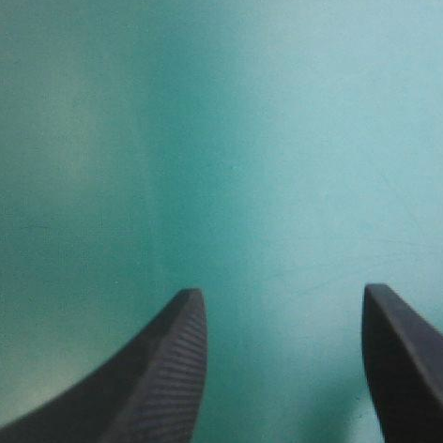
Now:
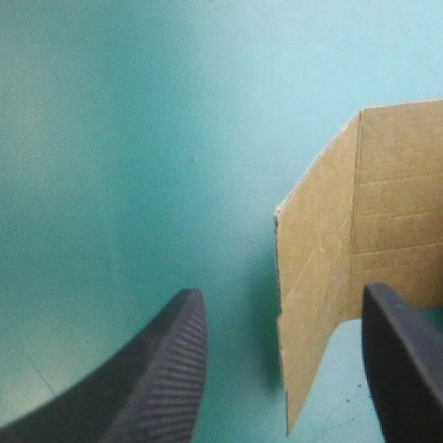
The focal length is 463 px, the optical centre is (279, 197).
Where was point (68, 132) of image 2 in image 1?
[126, 133]
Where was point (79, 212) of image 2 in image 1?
[129, 203]
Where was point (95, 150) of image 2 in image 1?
[147, 150]
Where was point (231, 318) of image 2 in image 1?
[254, 308]
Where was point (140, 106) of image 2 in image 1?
[189, 115]
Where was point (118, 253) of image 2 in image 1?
[159, 242]
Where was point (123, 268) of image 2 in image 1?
[162, 255]
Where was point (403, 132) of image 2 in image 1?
moved
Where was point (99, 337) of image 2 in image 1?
[137, 314]
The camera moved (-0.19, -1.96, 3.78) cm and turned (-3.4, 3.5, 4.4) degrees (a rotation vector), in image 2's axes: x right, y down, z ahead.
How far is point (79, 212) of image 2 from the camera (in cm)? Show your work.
Same point in image 1: (129, 203)
Lens distortion: small
Without the rotation = (129, 203) rotated by (3.4, -3.5, -4.4) degrees = (97, 188)
Shift in y = 188 - 212 = -24 px
Pixels from centre = 188 - 197 = -9 px
Depth = (focal length * move down - pixels from centre * move ahead) / shift = (463 * (-1.96) - (-9) * 3.78) / (-24) = (-907.48 - (-34.02)) / (-24) = -873.46 / (-24) = 36.4 cm
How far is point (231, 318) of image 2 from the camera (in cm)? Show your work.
Same point in image 1: (254, 308)
Lens distortion: small
Without the rotation = (254, 308) rotated by (3.4, -3.5, -4.4) degrees = (234, 282)
Shift in y = 282 - 318 = -36 px
Pixels from centre = 282 - 197 = 85 px
Depth = (focal length * move down - pixels from centre * move ahead) / shift = (463 * (-1.96) - 85 * 3.78) / (-36) = (-907.48 - 321.3) / (-36) = -1228.78 / (-36) = 34.1 cm
